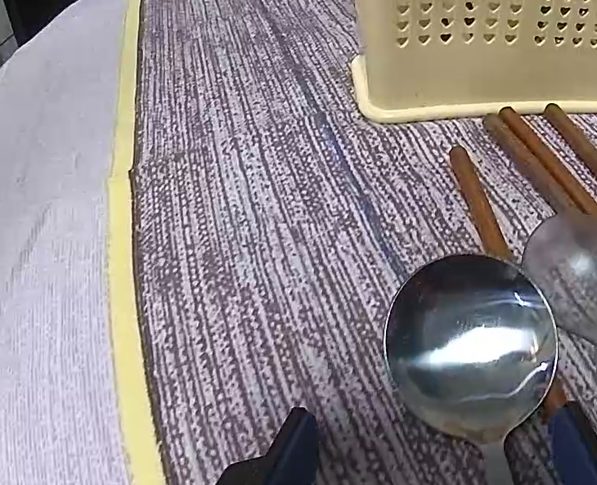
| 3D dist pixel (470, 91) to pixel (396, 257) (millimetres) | 89 |
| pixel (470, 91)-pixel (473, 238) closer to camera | pixel (473, 238) |
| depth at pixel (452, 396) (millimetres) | 113 |
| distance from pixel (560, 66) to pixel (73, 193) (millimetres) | 219 |
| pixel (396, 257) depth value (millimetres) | 158 |
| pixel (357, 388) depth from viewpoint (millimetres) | 132 |
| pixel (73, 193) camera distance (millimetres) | 210 |
